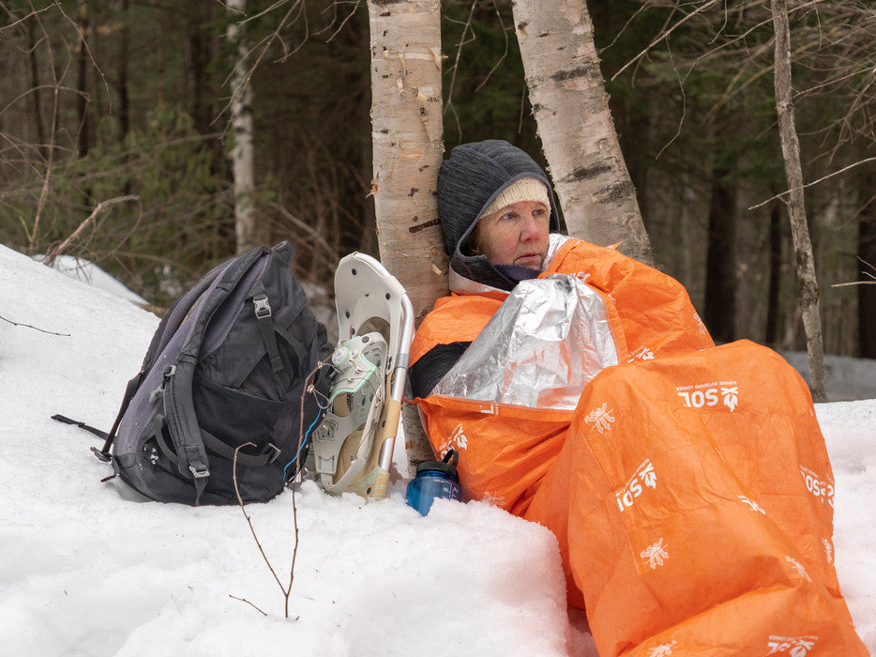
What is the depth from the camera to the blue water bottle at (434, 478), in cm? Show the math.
Opposite edges: (454, 448), (421, 515)
Actual size across the view: about 20.8 cm
Size in pixels = sqrt((454 - 421)^2 + (515 - 448)^2) = 75 px
Focal length: about 910 px
Distance = focal length * actual size / size in pixels = 910 * 20.8 / 75 = 252.4 cm
